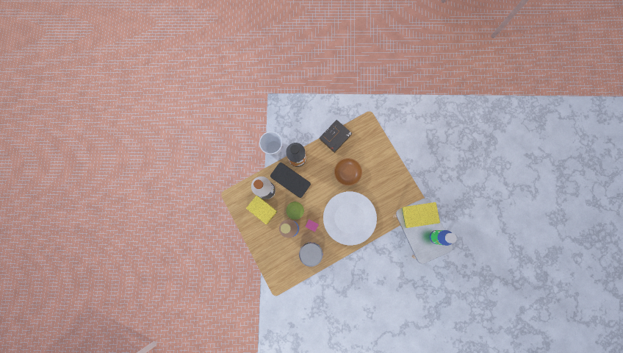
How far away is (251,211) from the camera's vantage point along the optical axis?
4.279 feet

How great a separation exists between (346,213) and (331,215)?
0.055 metres

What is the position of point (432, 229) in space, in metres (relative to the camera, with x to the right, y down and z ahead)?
(0.411, 0.179, 1.209)

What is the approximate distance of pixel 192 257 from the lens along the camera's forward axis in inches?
80.47

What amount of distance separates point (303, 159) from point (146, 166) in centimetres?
128.9

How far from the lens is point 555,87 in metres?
2.139

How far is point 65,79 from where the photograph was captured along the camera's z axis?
222.7 cm

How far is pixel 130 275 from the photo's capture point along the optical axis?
6.684ft

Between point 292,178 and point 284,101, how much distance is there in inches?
12.15

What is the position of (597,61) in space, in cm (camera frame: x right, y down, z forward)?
(173.6, -69.8, 215.6)

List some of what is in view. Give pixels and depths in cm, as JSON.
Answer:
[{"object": "phone", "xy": [290, 179], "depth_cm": 133.4}, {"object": "bottle", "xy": [263, 187], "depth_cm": 117.7}]

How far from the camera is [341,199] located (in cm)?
131.5

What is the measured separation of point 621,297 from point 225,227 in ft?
5.879

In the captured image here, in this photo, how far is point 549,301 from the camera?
1255 millimetres

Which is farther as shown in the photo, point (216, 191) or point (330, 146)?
point (216, 191)

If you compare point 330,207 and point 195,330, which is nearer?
point 330,207

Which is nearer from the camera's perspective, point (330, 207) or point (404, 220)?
point (404, 220)

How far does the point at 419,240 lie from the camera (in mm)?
1204
